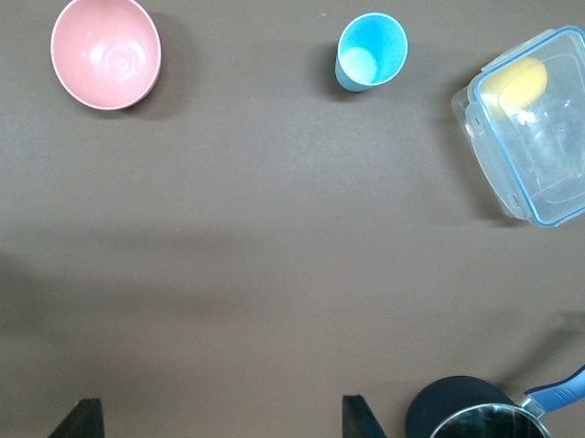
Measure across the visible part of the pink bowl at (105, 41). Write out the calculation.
Physical size ≈ 13.2 cm
Edge pixels: (51, 55), (161, 55)
Apparent size = 161 - 51 = 110 px
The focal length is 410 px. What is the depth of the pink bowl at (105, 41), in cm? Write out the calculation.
Distance from the camera = focal length * physical size / apparent size = 410 * 13.2 / 110 = 49.2 cm
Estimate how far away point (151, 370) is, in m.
0.61
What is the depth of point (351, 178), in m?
0.55
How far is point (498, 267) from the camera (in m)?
0.56
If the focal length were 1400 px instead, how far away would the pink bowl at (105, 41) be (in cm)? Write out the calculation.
Distance from the camera = focal length * physical size / apparent size = 1400 * 13.2 / 110 = 168.0 cm
